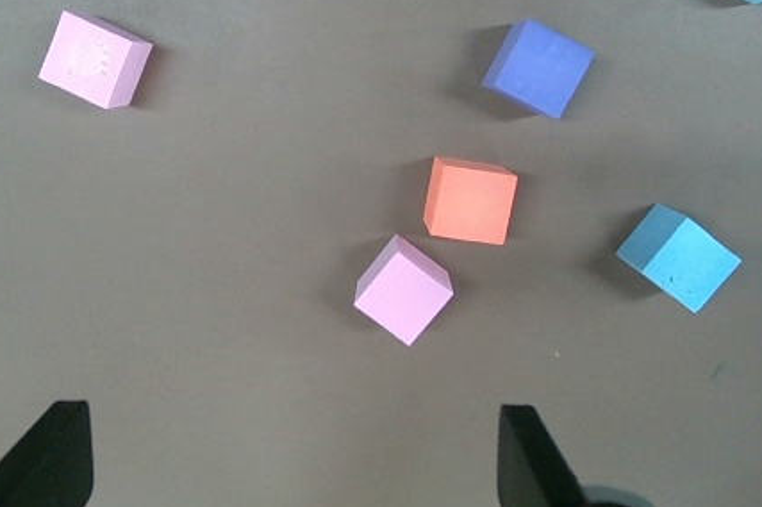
the depth at the orange block seen at (468, 193)? A rough figure will do. Answer in a sentence. The camera is 22 inches from the orange block seen at (468, 193).
Give me the side offset to the orange block seen at (468, 193), measured from the fingertips. A rough figure will do. Tell me briefly. From here, 5 inches to the right.
If the gripper moves 9 inches in the direction it points, is it still short of the purple block seen at (405, 290), or not? yes
What lateral correction lines the TCP up with the purple block seen at (405, 290)? A rough figure will do. Tell me briefly. Roughly 3 inches to the right.
